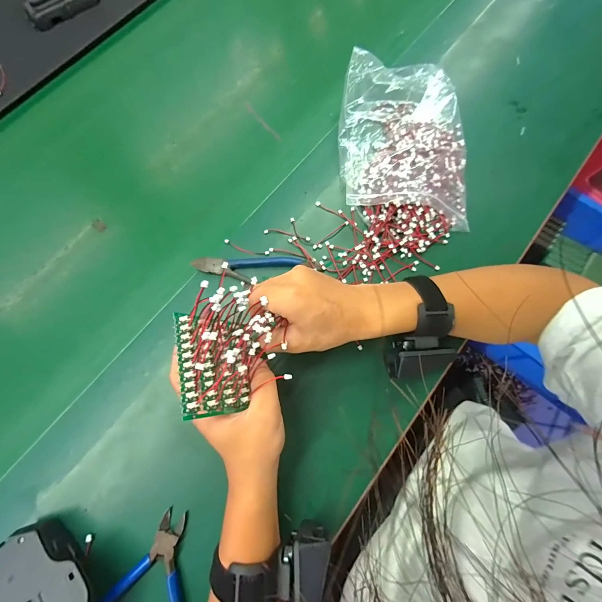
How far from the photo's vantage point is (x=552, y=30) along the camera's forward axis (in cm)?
46.3

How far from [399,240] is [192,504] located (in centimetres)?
36.6

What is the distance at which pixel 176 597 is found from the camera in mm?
281

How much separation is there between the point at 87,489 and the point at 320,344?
0.284m

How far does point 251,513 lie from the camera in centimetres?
24.3

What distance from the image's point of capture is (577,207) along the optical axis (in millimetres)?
680

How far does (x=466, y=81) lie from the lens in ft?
1.537

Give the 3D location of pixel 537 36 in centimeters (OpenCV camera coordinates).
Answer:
(35.5, -39.7, 45.7)

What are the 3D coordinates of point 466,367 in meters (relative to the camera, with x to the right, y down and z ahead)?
(0.429, 0.172, 0.789)

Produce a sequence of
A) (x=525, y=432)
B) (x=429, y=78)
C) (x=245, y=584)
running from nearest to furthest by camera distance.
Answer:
1. (x=245, y=584)
2. (x=429, y=78)
3. (x=525, y=432)

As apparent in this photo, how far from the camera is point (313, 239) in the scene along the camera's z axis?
376 mm

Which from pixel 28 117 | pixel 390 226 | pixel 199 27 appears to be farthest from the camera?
pixel 199 27

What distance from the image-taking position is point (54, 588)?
0.833 ft

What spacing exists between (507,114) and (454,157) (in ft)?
0.494

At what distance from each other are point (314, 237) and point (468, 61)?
37.8cm

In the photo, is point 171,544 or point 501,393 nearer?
point 171,544

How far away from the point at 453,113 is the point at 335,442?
0.433 metres

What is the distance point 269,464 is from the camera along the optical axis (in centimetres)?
25.3

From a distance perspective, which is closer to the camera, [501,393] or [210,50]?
[501,393]

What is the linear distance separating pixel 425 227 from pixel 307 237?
0.475 ft

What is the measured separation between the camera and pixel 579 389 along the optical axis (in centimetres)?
27.0

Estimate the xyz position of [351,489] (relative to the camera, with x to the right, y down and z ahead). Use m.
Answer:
(0.053, 0.197, 0.319)

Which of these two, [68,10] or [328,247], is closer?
[328,247]
